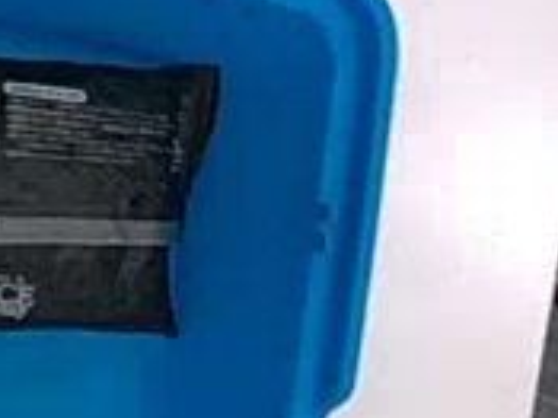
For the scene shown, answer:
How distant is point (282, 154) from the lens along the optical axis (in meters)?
0.209

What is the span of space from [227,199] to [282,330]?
4.8 centimetres

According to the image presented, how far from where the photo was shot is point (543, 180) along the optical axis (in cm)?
35.4

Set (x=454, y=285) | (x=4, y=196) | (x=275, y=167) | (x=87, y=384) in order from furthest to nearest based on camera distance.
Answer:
(x=454, y=285) → (x=87, y=384) → (x=275, y=167) → (x=4, y=196)

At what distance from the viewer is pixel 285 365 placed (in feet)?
0.659

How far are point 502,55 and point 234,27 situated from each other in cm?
17.2

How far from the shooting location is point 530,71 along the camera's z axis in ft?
1.121

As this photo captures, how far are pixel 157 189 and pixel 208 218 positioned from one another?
2.3 centimetres

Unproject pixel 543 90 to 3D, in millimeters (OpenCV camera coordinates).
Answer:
(120, -55, 347)

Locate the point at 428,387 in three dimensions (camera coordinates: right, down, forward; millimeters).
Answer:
(65, 80, 327)

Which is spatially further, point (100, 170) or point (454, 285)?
point (454, 285)

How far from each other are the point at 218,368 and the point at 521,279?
0.187m

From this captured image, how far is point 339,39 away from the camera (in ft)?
0.636

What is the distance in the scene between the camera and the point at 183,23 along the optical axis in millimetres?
199

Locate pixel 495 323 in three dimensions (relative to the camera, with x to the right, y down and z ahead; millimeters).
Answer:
(98, 54, 346)

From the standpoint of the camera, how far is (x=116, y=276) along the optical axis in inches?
8.27

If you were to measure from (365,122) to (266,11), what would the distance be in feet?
0.132

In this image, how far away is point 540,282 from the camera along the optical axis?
0.360 m

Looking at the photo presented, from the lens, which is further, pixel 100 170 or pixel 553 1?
pixel 553 1

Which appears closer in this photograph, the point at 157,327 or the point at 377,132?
the point at 377,132

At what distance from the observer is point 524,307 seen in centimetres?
35.6

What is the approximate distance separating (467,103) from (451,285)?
0.081 meters

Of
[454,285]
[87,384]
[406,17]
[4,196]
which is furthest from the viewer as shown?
[454,285]
